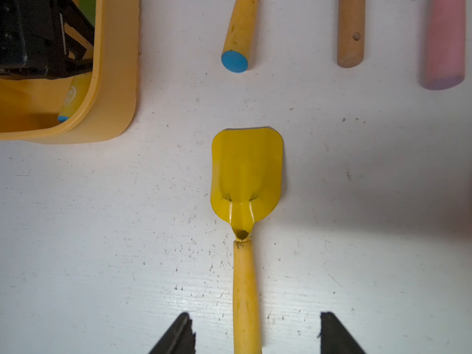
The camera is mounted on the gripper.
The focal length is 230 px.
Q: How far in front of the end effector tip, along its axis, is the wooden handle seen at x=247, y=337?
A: around 5.8 cm
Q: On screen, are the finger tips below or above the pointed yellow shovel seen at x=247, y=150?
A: below
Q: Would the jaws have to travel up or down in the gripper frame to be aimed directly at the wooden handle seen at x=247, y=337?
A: down
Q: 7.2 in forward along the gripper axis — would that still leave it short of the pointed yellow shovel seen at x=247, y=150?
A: no
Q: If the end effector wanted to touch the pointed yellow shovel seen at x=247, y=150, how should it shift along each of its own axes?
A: left by 0.6 cm, up by 2.8 cm, forward by 14.4 cm
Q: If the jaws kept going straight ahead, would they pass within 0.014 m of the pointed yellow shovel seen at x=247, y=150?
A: no
